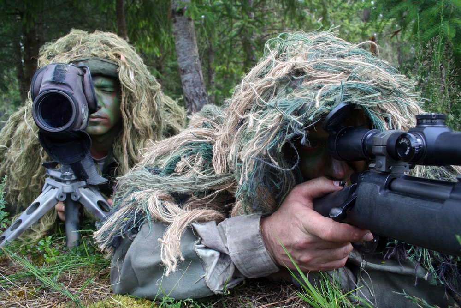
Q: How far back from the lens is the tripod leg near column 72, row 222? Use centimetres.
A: 117.6
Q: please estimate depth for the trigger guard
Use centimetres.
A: 79.5
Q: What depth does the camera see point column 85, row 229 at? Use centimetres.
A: 123.3
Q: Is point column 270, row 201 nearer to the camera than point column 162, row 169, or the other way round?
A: point column 270, row 201
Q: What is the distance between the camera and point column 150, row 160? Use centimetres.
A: 109.9
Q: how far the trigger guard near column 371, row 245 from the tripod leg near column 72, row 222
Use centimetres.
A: 68.0
